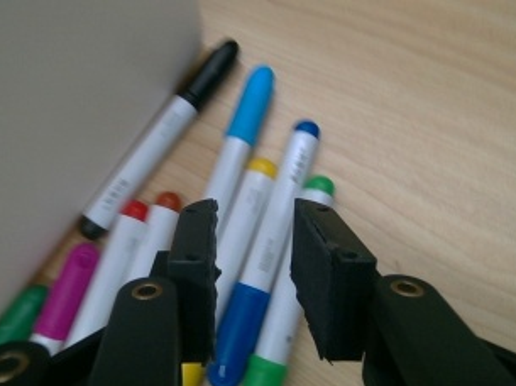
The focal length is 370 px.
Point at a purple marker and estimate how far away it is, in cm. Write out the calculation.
Position in the image: (54, 320)
Edge pixels: (51, 289), (80, 303)
Size in the image = sqrt((80 - 51)^2 + (303 - 289)^2) = 32 px
True size: about 1.5 cm
Distance from the camera = focal length * true size / size in the image = 370 * 1.5 / 32 = 17.3 cm
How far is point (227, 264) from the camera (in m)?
0.171
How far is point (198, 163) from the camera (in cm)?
20.2
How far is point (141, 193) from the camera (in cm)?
20.1
